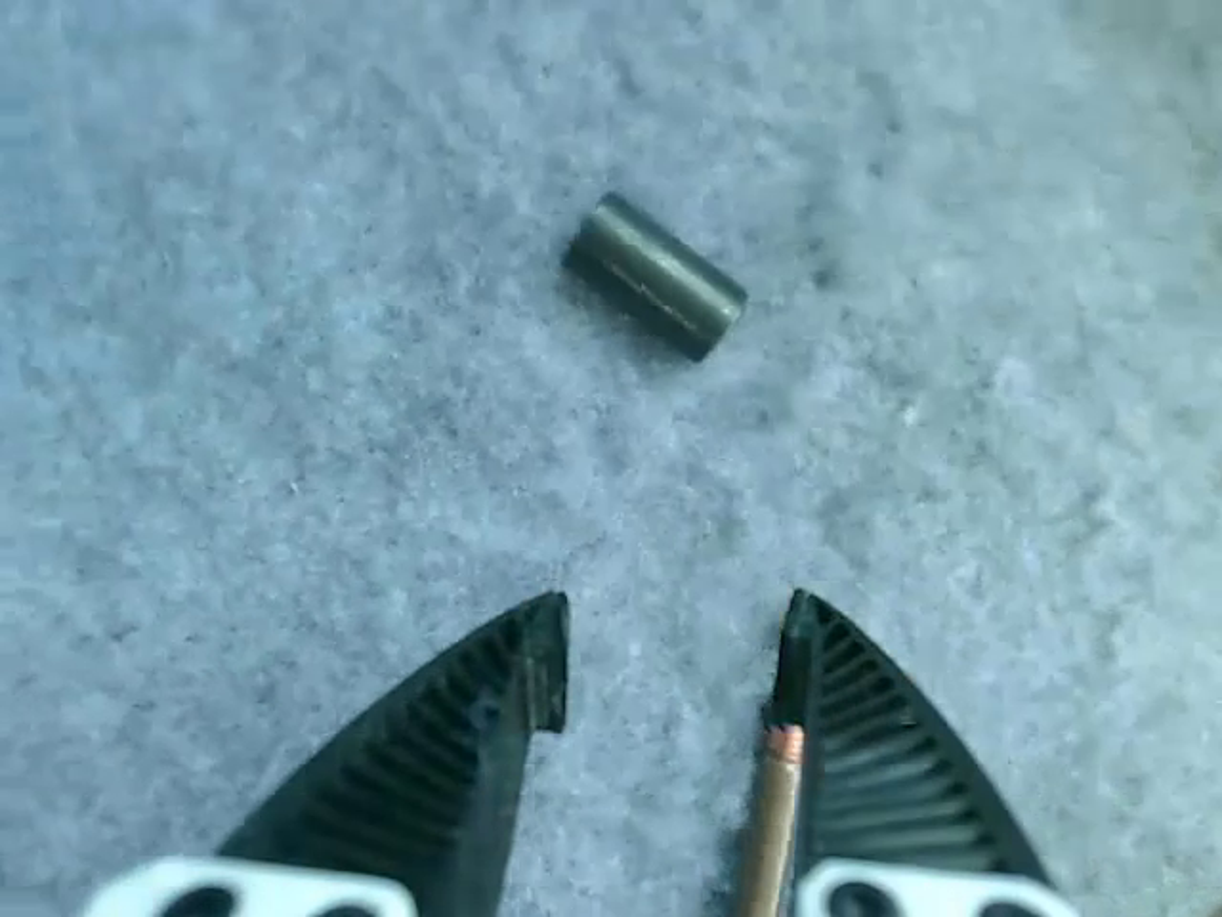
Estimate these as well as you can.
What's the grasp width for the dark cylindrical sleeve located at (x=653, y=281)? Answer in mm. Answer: 17 mm.
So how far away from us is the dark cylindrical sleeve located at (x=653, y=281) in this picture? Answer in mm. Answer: 166 mm.
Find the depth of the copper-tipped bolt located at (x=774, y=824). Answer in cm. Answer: 17.5 cm.
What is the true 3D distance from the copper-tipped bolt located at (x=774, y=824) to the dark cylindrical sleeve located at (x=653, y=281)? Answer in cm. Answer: 11.1 cm.
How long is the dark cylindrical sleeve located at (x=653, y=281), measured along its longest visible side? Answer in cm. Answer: 3.5 cm.
